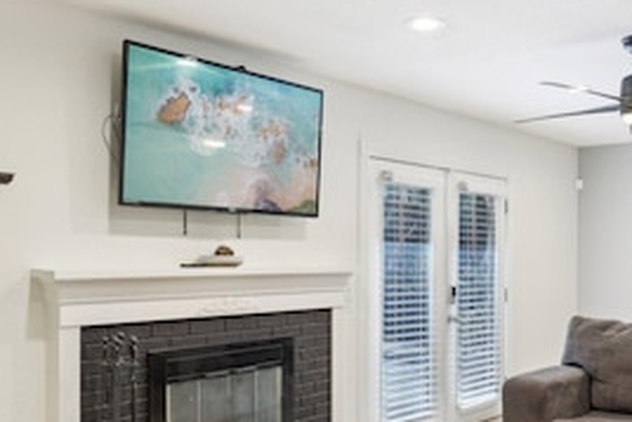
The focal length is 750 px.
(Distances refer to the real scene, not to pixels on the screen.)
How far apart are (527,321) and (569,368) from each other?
2.34 meters

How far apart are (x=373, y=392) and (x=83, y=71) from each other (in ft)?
8.71

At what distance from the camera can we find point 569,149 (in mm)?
7031

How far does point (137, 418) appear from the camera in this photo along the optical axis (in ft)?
11.8

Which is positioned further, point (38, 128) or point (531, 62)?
point (531, 62)

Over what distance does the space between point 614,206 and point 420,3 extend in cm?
435

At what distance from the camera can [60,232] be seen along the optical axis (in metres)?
3.52

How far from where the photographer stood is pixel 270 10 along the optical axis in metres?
3.54

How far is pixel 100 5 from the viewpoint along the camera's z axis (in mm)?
3574

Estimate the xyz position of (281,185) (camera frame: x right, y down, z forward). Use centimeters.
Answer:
(-17, -14, 423)

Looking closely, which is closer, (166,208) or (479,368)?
(166,208)

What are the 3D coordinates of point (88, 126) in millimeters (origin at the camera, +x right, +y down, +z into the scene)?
(-1022, -378, 3627)

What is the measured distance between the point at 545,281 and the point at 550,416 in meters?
3.10

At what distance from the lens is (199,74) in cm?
384

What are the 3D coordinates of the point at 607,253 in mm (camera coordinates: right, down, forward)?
(2819, 409, 6904)

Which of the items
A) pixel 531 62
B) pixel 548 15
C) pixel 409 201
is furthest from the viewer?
pixel 409 201

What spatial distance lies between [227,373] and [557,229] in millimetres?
4016

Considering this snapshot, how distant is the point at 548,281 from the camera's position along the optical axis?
665 centimetres

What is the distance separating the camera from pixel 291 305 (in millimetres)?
4292

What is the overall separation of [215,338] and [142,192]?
2.78 ft

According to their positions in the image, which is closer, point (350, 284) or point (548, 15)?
point (548, 15)

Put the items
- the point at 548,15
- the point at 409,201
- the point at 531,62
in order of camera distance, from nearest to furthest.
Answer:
1. the point at 548,15
2. the point at 531,62
3. the point at 409,201

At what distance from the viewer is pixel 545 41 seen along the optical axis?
3.81 metres
